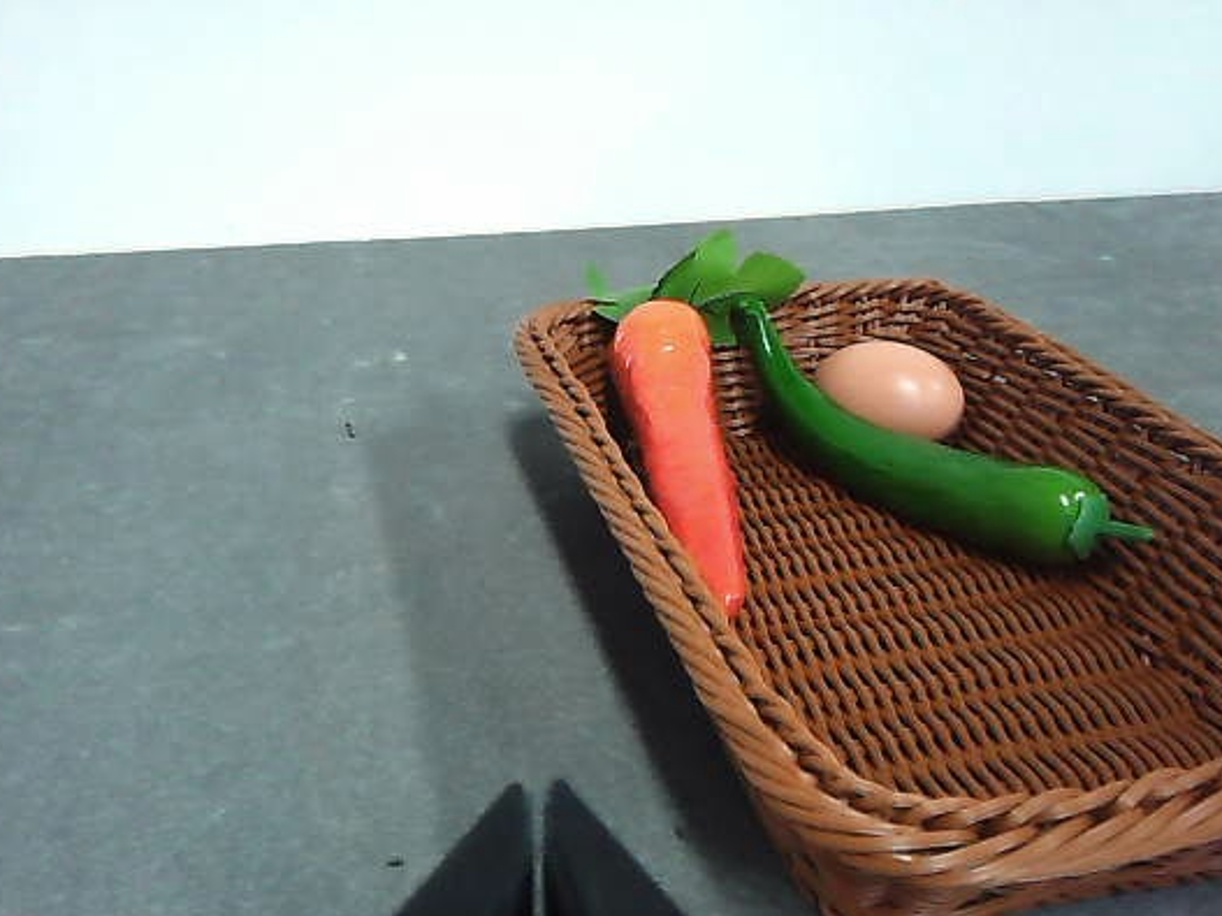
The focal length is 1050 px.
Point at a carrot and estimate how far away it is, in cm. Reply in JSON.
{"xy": [685, 444], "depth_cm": 35.9}
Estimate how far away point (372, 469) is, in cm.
44.6
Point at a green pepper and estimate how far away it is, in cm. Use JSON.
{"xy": [917, 476], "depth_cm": 37.2}
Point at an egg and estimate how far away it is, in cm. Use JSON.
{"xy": [891, 386], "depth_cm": 40.7}
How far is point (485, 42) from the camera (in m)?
0.670
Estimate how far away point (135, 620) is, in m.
0.355
